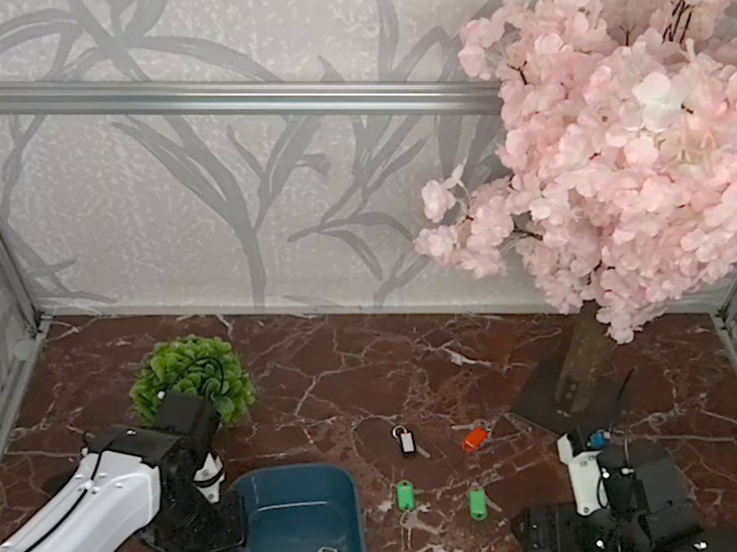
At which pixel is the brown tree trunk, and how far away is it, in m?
(574, 391), 1.054 m
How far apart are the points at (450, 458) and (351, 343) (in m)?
0.265
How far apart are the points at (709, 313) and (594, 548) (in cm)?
68.5
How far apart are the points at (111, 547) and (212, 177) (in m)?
0.659
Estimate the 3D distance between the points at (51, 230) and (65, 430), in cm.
31.7
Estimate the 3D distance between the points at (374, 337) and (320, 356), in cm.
9.6
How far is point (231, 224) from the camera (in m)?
1.145
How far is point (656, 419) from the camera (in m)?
1.100
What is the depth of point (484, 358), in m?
1.177
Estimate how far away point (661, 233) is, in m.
0.696
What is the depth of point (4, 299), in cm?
120.3
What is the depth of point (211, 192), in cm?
109.9
